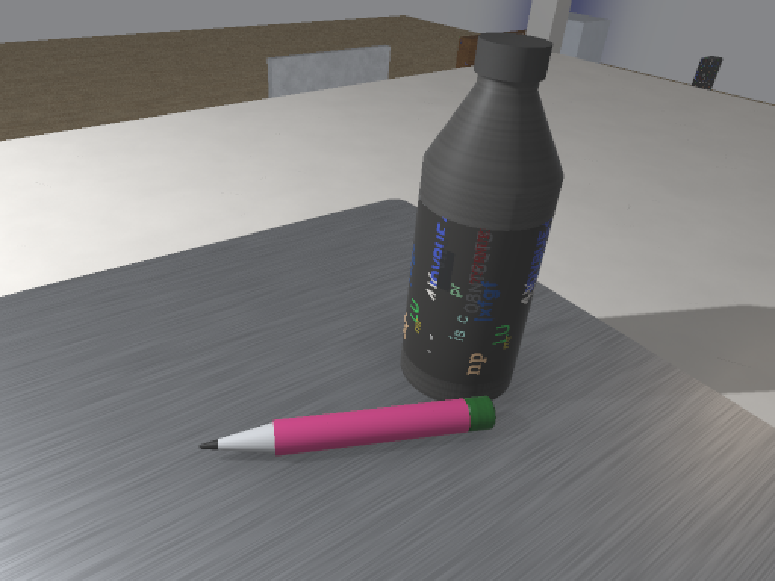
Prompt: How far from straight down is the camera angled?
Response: 56°

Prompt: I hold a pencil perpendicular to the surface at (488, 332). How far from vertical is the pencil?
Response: 90°

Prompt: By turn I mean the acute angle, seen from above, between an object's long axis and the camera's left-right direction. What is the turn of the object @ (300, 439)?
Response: 13°

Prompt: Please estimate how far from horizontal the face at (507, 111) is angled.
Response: 61°

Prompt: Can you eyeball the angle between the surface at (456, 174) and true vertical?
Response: 28°

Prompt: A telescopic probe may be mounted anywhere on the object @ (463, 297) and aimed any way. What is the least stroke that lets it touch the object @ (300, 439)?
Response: 5 mm

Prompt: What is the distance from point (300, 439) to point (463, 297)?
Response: 98 mm

